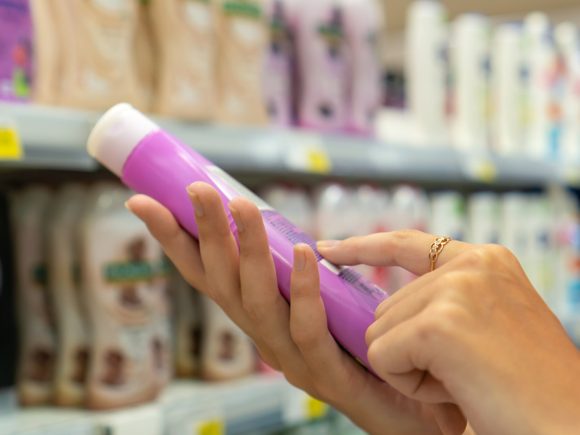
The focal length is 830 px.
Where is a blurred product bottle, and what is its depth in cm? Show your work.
Position in the image: (122, 303)
Opposite edges: (112, 184), (132, 404)
Span in pixels = √((132 − 112)² + (404 − 184)²) = 221 px
True span ≈ 18.4 cm
Depth = focal length × true span ÷ span in pixels = 830 × 18.4 ÷ 221 = 69.1 cm
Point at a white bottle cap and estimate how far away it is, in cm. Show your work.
Position in the image: (118, 136)
Opposite edges: (98, 160), (138, 110)
Span in pixels = √((138 − 98)² + (160 − 110)²) = 64 px
True span ≈ 3.9 cm
Depth = focal length × true span ÷ span in pixels = 830 × 3.9 ÷ 64 = 50.6 cm
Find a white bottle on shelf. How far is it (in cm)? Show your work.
Position in the image: (541, 87)
Opposite edges: (538, 12), (542, 157)
Span in pixels = √((542 − 538)² + (157 − 12)²) = 145 px
True span ≈ 21.3 cm
Depth = focal length × true span ÷ span in pixels = 830 × 21.3 ÷ 145 = 121.9 cm
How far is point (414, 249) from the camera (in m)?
0.432
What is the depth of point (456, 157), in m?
0.985
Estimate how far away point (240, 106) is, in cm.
78.9
